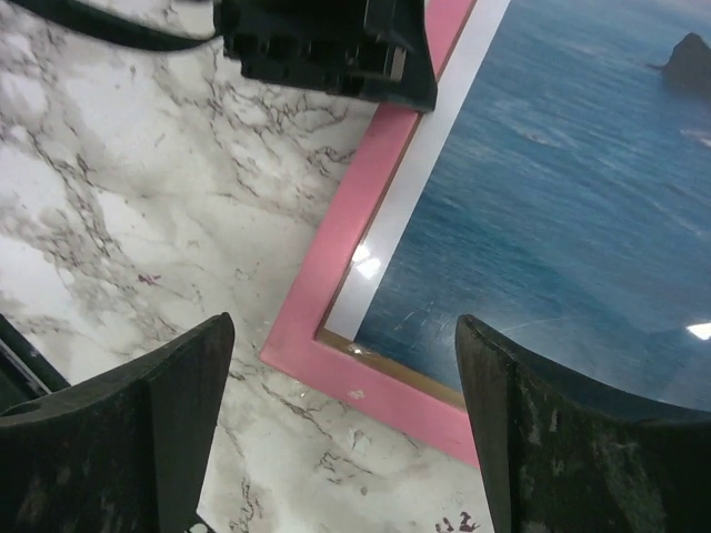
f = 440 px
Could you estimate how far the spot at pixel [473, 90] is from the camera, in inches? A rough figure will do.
about 9 inches
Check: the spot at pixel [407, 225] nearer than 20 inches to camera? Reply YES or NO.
YES
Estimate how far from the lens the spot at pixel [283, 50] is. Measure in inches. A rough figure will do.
about 6 inches
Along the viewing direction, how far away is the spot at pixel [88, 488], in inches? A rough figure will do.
about 3 inches
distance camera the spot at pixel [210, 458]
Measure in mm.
about 238 millimeters
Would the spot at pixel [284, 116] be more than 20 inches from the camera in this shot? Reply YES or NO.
NO
